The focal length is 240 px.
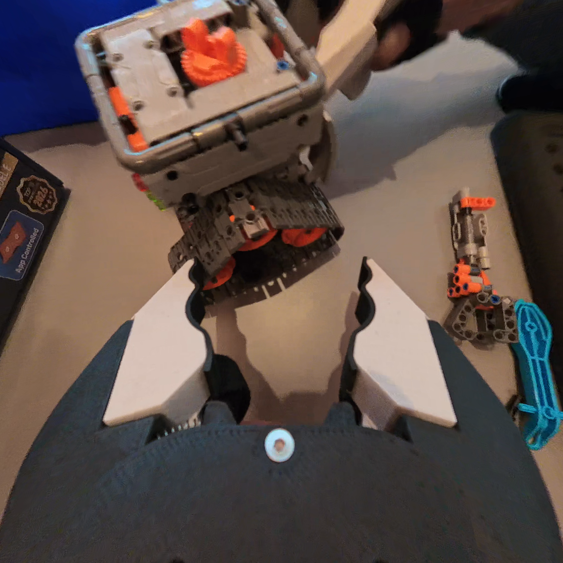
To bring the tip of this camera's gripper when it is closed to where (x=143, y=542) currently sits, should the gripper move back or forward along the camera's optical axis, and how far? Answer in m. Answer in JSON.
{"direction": "back", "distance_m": 0.114}

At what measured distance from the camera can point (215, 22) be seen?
0.360ft

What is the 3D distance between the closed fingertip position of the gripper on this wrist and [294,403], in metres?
0.105

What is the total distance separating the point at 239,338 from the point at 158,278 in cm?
8.8

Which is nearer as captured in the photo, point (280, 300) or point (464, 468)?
point (464, 468)

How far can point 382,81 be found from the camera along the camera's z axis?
253 millimetres

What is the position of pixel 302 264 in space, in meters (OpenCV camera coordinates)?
(0.017, -0.014, 0.196)

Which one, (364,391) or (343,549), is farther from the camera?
(364,391)

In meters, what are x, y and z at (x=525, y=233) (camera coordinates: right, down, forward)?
(0.195, -0.038, 0.189)

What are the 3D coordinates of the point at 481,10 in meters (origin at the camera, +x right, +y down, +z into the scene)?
(0.127, -0.173, 0.150)

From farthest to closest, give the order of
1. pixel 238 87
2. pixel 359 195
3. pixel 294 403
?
1. pixel 359 195
2. pixel 294 403
3. pixel 238 87

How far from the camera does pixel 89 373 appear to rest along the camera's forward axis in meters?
0.068

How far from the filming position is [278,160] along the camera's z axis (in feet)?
0.400

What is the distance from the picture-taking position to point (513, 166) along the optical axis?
204 mm

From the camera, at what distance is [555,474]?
150mm

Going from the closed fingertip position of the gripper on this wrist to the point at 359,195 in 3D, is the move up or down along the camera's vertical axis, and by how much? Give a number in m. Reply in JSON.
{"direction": "up", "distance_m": 0.063}

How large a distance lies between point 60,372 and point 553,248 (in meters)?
0.386

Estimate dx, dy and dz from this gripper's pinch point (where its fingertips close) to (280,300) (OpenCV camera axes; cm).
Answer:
(-0.1, 3.1, 4.0)

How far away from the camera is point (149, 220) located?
8.58 inches

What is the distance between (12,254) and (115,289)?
0.081 m

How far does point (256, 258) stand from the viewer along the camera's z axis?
0.615 ft

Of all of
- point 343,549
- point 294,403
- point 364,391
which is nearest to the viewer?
point 343,549

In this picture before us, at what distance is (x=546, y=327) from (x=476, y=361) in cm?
5.1

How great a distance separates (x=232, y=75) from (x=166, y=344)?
0.377 ft

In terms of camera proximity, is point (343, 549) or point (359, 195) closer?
point (343, 549)

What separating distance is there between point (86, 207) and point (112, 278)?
8.1 centimetres

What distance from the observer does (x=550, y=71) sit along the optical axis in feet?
0.688
